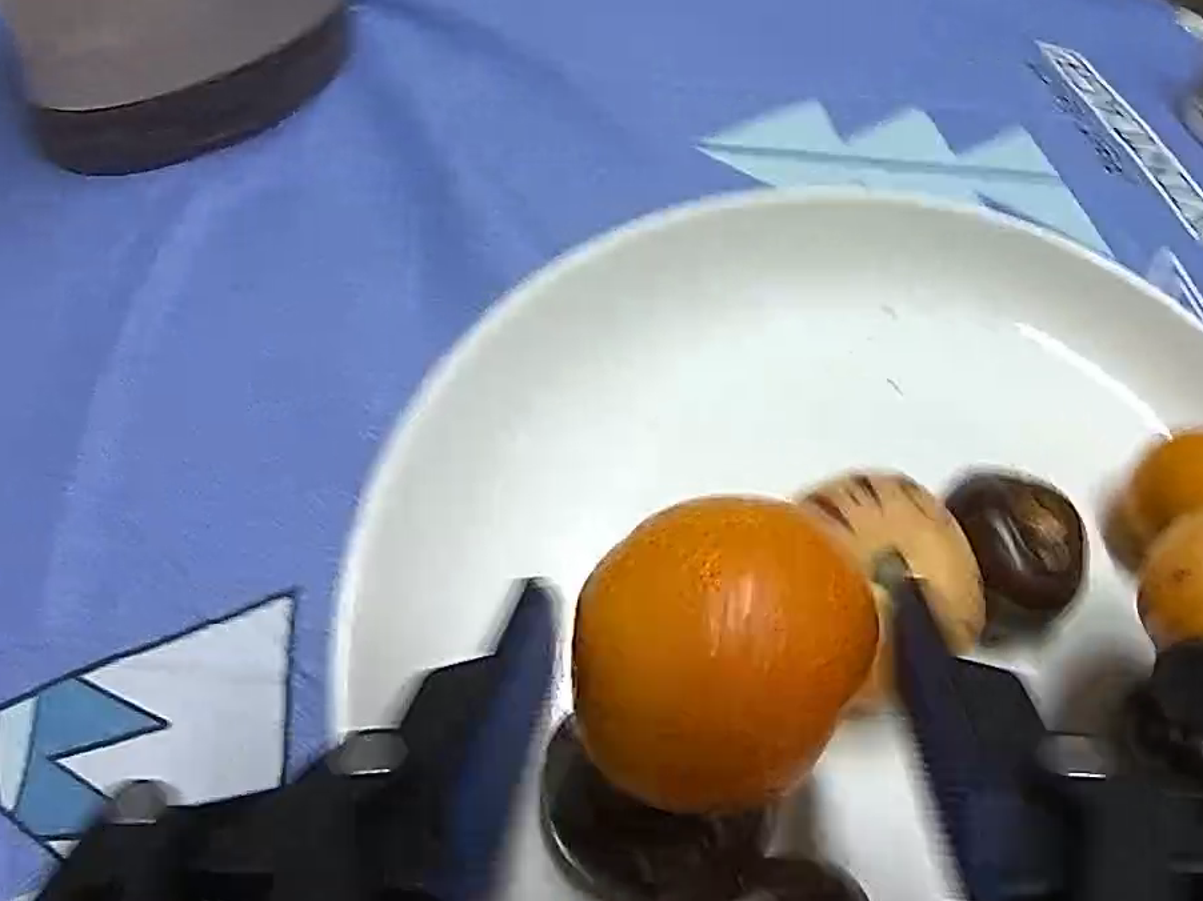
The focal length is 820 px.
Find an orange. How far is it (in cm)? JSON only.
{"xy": [724, 628], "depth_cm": 9.7}
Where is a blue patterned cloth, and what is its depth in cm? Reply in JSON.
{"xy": [43, 453], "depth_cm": 16.9}
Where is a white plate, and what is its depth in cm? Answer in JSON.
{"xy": [762, 340], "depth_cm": 22.1}
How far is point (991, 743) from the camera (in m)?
0.080
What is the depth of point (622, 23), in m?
0.349
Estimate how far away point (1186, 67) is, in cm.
47.2
